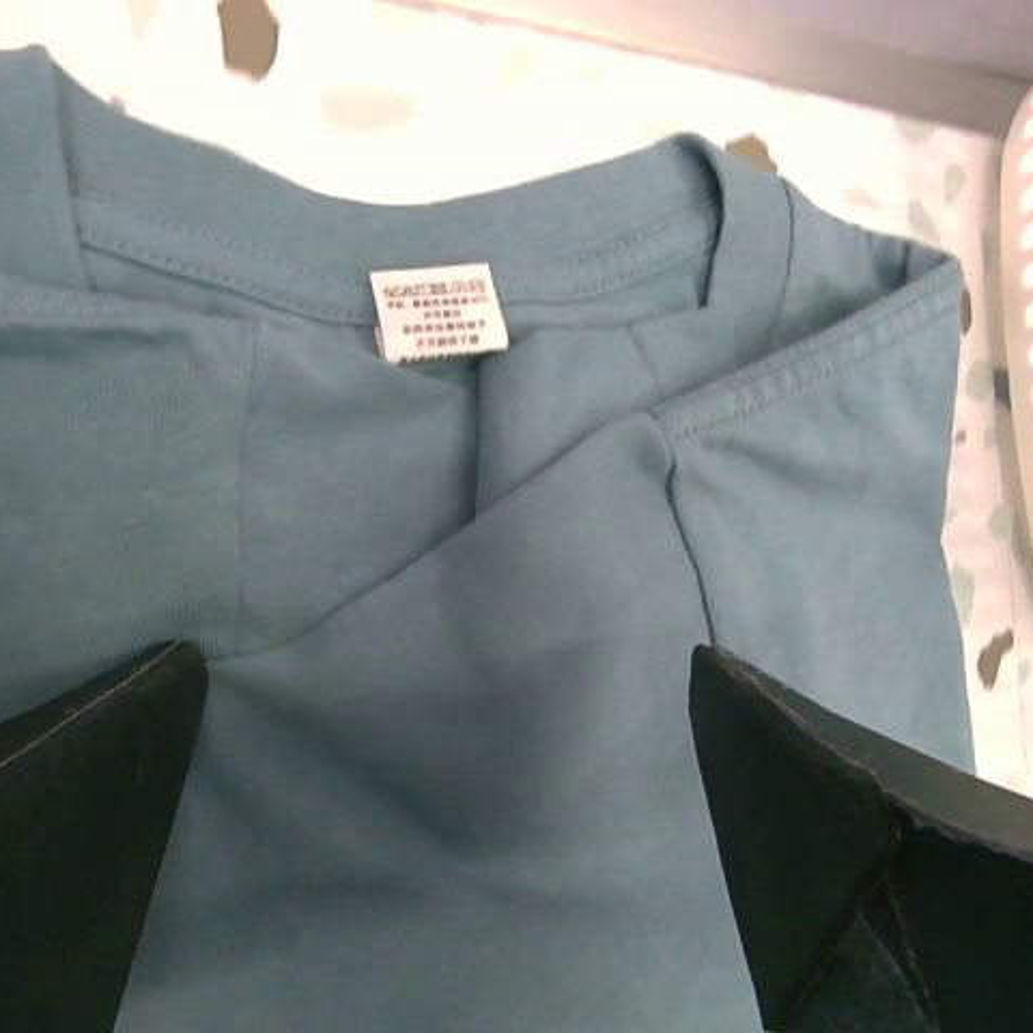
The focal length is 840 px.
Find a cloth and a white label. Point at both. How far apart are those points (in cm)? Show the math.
Cloth: at (100, 420), depth ≈ 14.2 cm
White label: at (440, 313), depth ≈ 16.8 cm
Gap in the image plane ≈ 6.1 cm
Depth gap = 16.8 - 14.2 = 2.6 cm
Total distance = sqrt(gap in the image plane^2 + depth gap^2) = sqrt(6.1^2 + 2.6^2) = 6.6 cm
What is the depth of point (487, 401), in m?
0.169
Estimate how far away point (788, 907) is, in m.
0.102
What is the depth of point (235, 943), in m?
0.143
